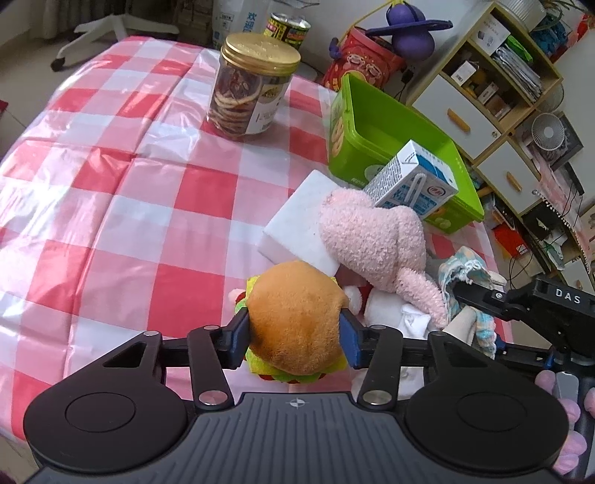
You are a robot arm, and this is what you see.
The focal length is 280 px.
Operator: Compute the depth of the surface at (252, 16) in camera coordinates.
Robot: The camera is 752 millimetres from the surface at (252, 16).
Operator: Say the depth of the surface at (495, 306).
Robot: Roughly 160 millimetres.
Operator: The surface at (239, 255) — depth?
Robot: Close to 233 millimetres.
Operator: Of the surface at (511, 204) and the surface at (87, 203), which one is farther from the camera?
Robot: The surface at (511, 204) sits farther back.
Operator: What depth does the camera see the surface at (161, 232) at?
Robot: Depth: 212 millimetres.
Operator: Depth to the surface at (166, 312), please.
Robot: About 185 millimetres from the camera.
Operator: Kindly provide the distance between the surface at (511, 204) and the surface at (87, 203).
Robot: 1476 millimetres or so.
